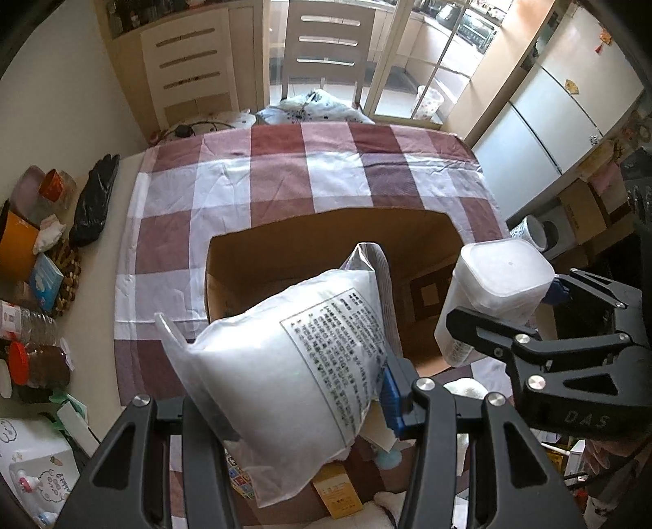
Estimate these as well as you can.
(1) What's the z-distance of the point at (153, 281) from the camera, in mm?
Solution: 310 mm.
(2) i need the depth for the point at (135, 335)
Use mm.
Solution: 284 mm.
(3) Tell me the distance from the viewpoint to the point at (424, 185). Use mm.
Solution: 480 mm.
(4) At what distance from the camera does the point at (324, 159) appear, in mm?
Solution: 442 mm.
